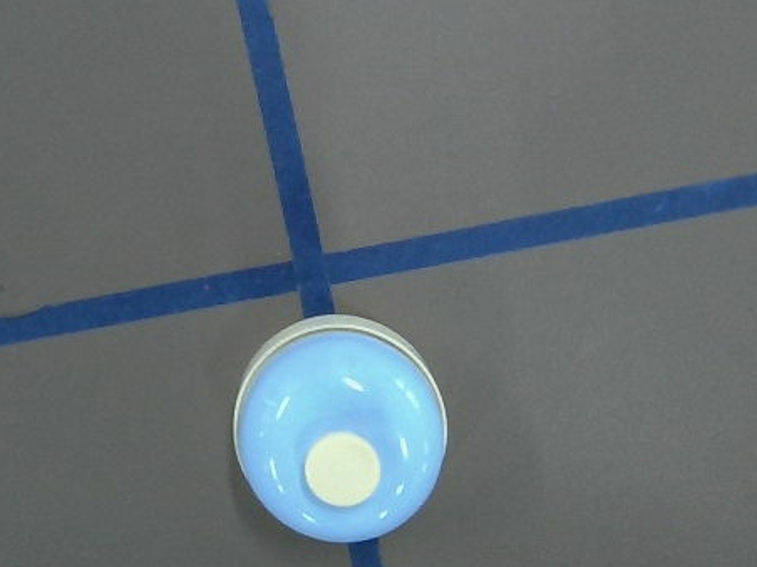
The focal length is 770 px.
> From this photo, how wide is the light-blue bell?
~0.060m
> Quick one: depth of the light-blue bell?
~0.208m
